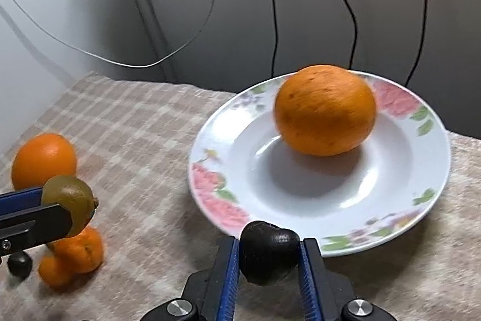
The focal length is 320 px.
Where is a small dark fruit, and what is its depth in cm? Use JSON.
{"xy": [268, 259], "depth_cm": 11.1}
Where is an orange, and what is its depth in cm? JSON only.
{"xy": [325, 109], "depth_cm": 19.0}
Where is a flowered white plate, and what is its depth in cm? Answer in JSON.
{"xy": [418, 171], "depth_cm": 18.6}
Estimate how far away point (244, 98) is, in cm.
26.3
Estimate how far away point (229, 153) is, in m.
0.234
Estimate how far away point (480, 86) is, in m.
0.306
